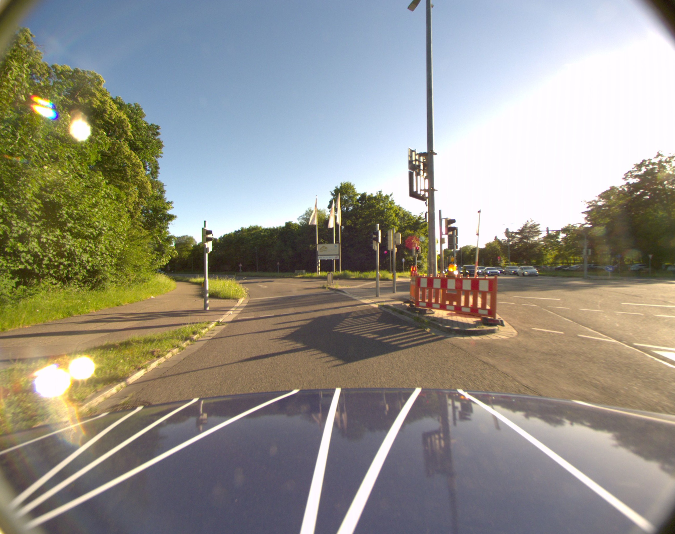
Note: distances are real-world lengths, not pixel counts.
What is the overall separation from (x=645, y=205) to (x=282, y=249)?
6920cm

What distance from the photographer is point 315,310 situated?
30.7 ft

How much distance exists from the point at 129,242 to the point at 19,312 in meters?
8.05

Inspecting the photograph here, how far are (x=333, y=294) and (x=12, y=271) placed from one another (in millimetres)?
12524

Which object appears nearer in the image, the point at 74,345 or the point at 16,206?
the point at 74,345

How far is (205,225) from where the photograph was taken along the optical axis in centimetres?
922

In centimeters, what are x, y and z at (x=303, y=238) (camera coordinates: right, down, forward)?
(-886, -767, 5910)

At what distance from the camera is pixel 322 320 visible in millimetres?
7395

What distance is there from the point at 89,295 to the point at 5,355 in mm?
8126

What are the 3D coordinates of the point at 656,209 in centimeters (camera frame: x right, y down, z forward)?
(4490, -852, 3345)

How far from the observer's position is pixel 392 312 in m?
7.88

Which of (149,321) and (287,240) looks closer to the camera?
(149,321)

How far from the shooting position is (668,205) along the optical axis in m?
34.4

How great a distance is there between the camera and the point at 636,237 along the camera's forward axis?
35.9 m

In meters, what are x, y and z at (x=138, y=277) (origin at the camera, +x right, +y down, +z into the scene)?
(-12.81, 0.48, 15.17)

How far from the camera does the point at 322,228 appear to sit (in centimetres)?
5944

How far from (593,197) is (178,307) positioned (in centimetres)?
9283

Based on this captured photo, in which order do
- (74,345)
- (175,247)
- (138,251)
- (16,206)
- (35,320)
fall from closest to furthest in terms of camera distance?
1. (74,345)
2. (35,320)
3. (16,206)
4. (138,251)
5. (175,247)

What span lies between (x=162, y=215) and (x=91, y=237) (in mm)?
19341

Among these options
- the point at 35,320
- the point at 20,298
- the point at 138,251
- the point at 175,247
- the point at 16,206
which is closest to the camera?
the point at 35,320

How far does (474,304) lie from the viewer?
9.62 meters

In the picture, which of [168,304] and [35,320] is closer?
[35,320]

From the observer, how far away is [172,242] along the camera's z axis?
28542 mm
